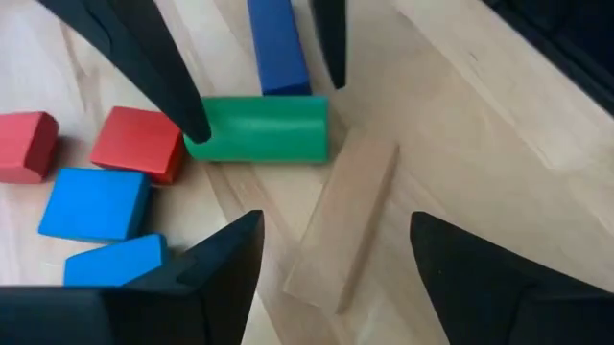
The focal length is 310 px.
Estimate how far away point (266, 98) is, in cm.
13.9
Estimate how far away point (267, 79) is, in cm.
15.2
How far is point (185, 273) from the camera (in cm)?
6.5
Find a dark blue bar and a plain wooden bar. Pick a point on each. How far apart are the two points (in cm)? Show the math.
Dark blue bar: at (276, 47), depth ≈ 15.9 cm
Plain wooden bar: at (342, 223), depth ≈ 13.5 cm
Offset across the image ≈ 9.2 cm
Depth offset = 15.9 − 13.5 = 2.4 cm
Straight-line distance = √(offset across the image² + depth offset²) = √(9.2² + 2.4²) = 9.5 cm
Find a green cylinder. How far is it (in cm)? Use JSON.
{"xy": [256, 129], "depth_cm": 13.1}
